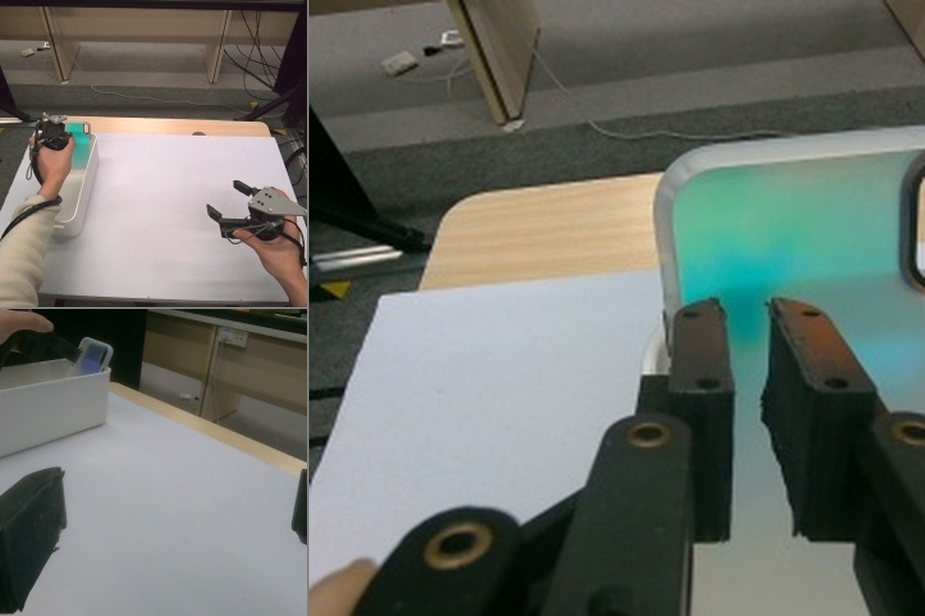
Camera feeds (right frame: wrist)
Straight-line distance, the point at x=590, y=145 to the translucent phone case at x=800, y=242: 149.3 cm.
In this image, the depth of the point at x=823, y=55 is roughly 162.4 cm.
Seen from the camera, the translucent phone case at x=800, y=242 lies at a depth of 9.8 cm.
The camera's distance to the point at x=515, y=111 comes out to 167.1 cm.
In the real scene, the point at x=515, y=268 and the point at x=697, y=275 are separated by 22.9 cm, point to point.
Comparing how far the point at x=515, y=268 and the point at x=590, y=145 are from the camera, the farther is the point at x=590, y=145.
